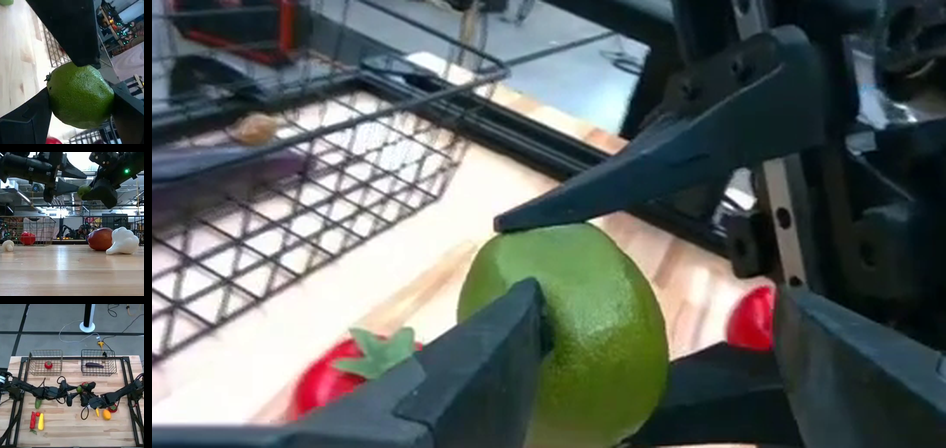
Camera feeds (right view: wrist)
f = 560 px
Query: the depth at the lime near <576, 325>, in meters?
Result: 0.106 meters
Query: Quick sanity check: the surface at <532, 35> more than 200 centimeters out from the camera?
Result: Yes
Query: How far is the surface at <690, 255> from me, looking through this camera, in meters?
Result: 0.509 meters
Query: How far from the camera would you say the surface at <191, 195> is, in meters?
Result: 0.362 meters
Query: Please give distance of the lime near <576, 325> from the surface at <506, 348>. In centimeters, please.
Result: 2.5 centimeters
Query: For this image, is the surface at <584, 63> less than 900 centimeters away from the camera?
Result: Yes
